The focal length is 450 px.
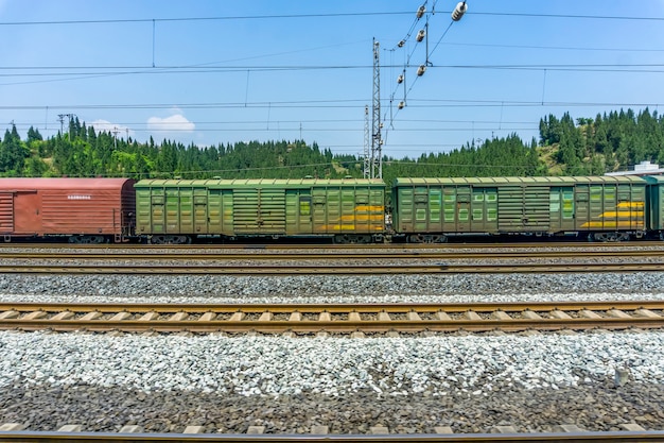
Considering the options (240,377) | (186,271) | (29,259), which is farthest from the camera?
(29,259)

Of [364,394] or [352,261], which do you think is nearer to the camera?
[364,394]

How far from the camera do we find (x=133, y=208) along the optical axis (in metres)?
23.7

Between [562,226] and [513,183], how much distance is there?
3167 millimetres

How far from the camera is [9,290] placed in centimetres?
1181

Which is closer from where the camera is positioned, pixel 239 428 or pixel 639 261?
pixel 239 428

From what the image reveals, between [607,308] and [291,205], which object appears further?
[291,205]

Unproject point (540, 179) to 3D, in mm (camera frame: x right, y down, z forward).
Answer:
(10173, -2071, 22094)

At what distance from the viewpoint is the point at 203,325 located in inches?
328

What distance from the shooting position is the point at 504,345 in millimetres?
7082

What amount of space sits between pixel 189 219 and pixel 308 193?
19.4 ft

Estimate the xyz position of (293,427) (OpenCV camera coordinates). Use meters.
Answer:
(-0.41, 2.19, 4.82)

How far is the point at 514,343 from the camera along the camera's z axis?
24.0 ft

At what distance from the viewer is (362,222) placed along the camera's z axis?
845 inches

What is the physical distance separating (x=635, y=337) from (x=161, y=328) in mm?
8239

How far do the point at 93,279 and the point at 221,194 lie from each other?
10.0m

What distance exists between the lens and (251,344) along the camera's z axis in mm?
7176

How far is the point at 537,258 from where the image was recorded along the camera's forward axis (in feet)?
51.6

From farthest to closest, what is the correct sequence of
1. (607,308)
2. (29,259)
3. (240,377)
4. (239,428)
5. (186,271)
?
(29,259) > (186,271) > (607,308) > (240,377) > (239,428)

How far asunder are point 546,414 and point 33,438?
5.34 meters

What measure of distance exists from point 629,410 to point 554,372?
3.60ft

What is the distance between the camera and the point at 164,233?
22016 millimetres

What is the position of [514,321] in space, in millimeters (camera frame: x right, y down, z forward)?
(3389, 1847, 8383)
